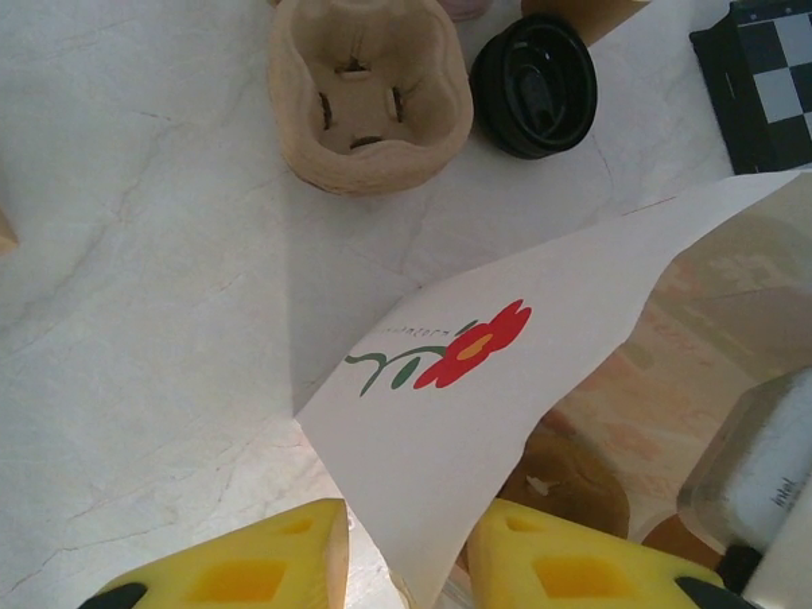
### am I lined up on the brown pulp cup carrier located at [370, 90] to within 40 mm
nope

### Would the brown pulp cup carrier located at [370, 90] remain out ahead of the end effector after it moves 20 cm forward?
yep

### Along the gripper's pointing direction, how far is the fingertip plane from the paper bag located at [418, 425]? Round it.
around 4 cm

